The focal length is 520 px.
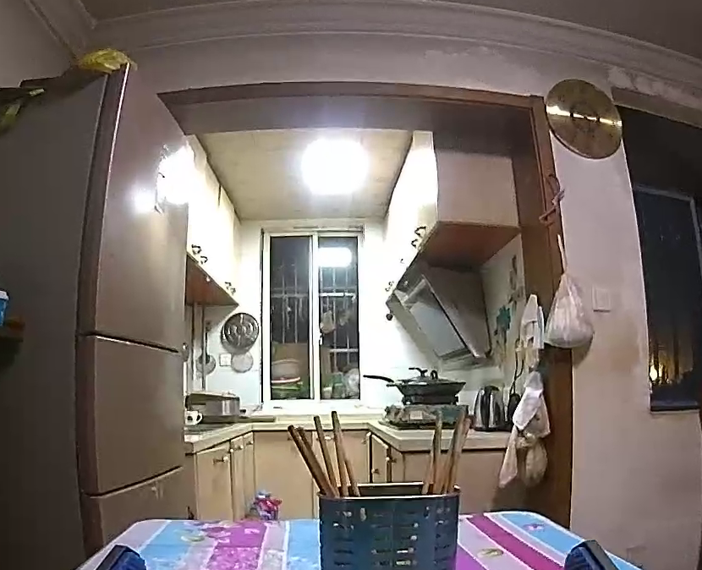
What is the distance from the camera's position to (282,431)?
3314 mm

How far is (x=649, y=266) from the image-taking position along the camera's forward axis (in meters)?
1.88

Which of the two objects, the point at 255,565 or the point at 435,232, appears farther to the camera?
the point at 435,232

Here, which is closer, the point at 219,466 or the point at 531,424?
the point at 531,424

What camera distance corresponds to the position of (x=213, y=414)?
3132 mm

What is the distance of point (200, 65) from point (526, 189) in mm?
1377

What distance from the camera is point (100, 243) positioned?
41.56 inches

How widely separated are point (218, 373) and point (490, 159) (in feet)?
8.25

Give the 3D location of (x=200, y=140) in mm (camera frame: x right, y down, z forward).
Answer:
(-796, -801, 2663)

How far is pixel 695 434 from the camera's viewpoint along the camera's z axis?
168.0 cm

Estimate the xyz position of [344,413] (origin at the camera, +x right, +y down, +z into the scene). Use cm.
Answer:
(-4.5, 90.5, 359.3)

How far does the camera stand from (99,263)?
1046 millimetres

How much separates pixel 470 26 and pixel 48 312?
73.06 inches

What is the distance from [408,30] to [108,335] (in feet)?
5.36

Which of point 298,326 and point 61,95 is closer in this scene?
point 61,95

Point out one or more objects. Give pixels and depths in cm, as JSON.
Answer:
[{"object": "grey fridge", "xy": [102, 326], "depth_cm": 104.7}, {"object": "blue perforated utensil holder", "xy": [389, 558], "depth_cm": 46.7}]

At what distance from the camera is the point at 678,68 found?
1.99m

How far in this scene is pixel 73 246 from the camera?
1.06 m
